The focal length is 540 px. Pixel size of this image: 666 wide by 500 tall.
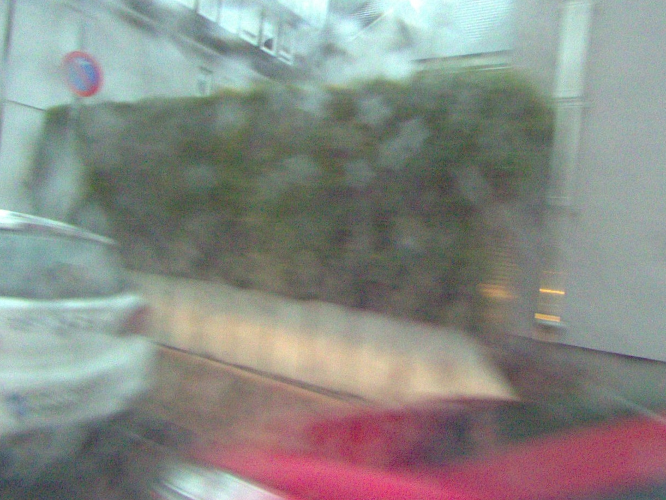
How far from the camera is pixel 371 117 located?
15.2ft

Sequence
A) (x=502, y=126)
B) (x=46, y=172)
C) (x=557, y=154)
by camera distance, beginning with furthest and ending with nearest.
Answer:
(x=46, y=172), (x=557, y=154), (x=502, y=126)

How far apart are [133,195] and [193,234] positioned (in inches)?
40.8

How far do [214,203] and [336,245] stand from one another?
5.15 ft

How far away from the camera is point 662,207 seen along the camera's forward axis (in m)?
4.55

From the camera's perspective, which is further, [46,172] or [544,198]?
[46,172]

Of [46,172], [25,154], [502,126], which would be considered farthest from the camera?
[25,154]

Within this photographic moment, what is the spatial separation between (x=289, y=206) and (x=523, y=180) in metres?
2.12

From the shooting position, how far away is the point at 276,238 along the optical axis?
5199mm

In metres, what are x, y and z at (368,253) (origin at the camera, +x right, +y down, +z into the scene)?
(0.31, 0.03, 4.69)

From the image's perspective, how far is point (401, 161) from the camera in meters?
4.46

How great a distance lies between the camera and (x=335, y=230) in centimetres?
480

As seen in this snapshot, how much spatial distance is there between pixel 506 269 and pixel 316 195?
181cm

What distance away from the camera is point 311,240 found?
5.00 m

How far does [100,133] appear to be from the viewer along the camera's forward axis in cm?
691

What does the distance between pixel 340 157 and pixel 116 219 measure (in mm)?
3300

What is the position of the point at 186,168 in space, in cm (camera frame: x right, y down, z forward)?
(-158, -85, 587)

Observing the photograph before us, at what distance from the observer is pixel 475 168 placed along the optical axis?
13.7 feet

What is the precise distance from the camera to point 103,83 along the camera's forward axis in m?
7.41

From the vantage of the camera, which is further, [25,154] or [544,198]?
[25,154]

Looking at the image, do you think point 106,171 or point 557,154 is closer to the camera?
point 557,154

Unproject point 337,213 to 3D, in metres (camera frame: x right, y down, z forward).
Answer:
(0.04, -0.32, 4.81)

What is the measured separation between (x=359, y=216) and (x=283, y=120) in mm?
1220
